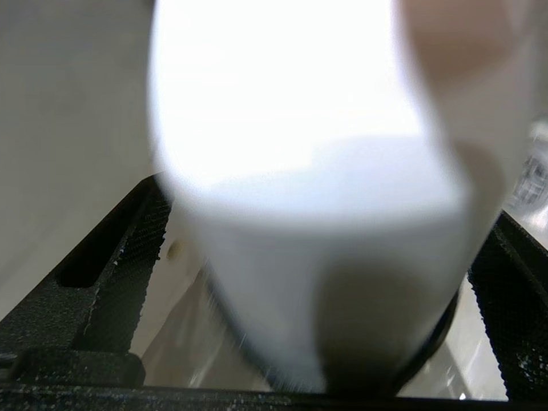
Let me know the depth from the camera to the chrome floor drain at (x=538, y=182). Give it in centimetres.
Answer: Estimated at 31.1 centimetres.
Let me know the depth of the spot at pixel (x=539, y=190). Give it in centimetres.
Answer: Estimated at 30.7 centimetres.
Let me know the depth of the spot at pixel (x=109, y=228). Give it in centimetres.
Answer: Estimated at 9.1 centimetres.
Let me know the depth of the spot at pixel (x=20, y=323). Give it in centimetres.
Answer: Estimated at 6.6 centimetres.
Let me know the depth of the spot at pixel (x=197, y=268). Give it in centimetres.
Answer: Estimated at 29.9 centimetres.
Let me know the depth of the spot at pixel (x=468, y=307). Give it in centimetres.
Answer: Estimated at 25.8 centimetres.
